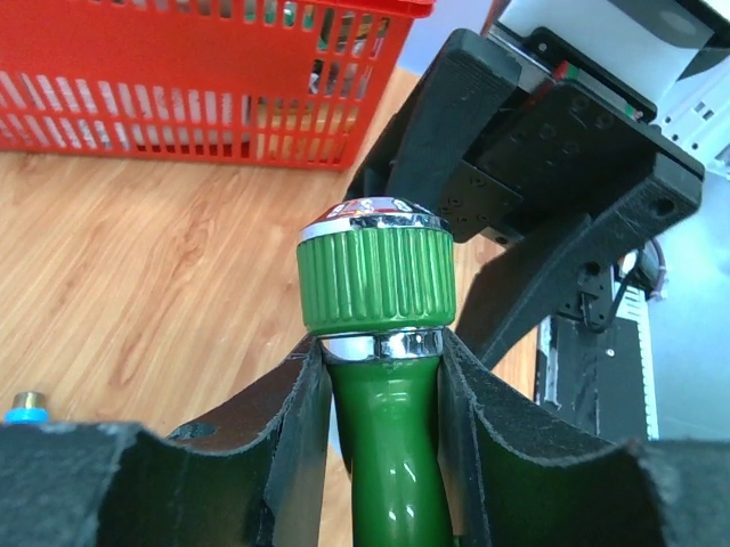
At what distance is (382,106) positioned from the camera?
0.667 m

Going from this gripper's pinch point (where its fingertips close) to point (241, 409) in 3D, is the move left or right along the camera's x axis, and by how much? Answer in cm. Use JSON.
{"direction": "left", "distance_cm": 2.7}

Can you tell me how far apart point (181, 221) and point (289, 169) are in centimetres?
13.6

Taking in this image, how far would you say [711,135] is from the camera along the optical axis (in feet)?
1.345

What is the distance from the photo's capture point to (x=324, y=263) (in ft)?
0.350

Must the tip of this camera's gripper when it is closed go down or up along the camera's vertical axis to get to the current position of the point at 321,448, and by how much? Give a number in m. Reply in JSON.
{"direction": "down", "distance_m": 0.022}

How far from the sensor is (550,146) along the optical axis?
0.161 m

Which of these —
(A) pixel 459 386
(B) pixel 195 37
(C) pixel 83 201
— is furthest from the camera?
(C) pixel 83 201

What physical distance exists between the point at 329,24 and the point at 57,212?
31.5 centimetres

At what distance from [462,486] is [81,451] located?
0.073 meters

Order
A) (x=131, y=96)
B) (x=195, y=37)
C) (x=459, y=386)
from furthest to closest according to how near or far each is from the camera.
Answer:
(x=131, y=96), (x=195, y=37), (x=459, y=386)

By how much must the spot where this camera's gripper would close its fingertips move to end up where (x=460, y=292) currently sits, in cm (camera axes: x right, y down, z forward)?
(9.5, 0.1, 36.8)

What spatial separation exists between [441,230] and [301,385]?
4.6 centimetres

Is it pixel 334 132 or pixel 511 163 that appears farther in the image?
pixel 334 132

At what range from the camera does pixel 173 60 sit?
425 millimetres

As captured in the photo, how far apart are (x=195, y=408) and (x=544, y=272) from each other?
334mm

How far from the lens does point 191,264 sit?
483 millimetres

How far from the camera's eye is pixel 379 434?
0.103m

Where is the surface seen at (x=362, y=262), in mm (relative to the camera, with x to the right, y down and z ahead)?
(-1, -2, 104)

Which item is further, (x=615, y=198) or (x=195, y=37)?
(x=195, y=37)

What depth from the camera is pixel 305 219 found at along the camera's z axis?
0.540m

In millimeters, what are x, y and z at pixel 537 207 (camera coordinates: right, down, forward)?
(66, -25, 187)

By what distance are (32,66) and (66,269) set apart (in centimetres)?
17.3

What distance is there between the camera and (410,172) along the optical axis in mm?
162

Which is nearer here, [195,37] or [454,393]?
[454,393]

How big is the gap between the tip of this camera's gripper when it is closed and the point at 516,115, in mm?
83

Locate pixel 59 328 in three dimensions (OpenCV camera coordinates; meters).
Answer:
(-0.259, 0.047, 0.426)
